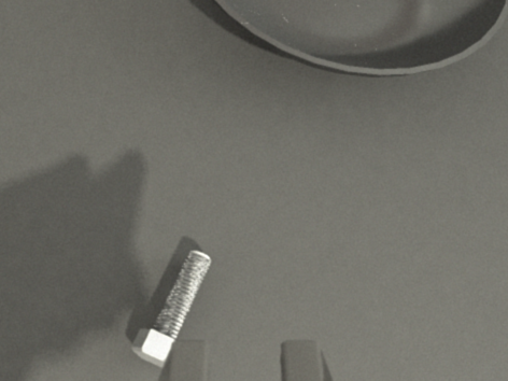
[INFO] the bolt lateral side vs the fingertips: left
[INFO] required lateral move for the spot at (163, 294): left
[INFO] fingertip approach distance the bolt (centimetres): 7.4
